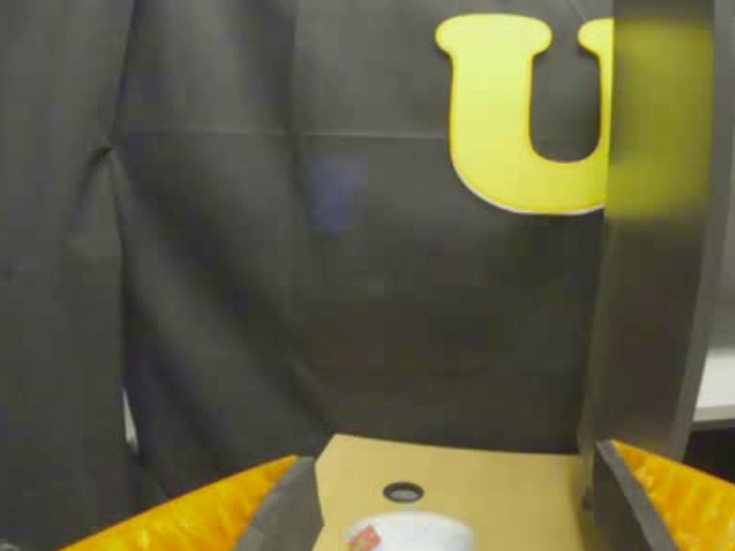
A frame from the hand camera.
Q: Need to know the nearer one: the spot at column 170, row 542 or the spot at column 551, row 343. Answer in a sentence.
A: The spot at column 170, row 542 is closer.
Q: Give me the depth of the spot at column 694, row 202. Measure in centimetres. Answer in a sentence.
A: I'd estimate 37.6 cm.
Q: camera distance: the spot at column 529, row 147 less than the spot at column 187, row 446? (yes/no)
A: Yes.
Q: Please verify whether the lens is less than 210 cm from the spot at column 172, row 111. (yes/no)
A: Yes.
